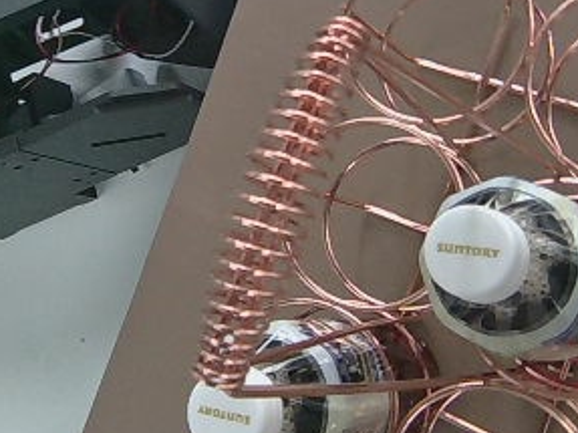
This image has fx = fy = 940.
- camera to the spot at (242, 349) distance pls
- 29.4 cm.
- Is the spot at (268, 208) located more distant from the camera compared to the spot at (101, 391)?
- No.
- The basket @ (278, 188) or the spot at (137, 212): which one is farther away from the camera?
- The spot at (137, 212).
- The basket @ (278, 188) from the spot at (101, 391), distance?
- 35.5 cm.
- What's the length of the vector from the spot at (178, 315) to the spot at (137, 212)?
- 15.7 cm.
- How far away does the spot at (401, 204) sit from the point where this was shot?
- 53.5 cm.
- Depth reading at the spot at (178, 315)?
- 58.0 cm.
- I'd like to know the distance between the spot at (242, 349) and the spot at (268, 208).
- 4.6 cm.
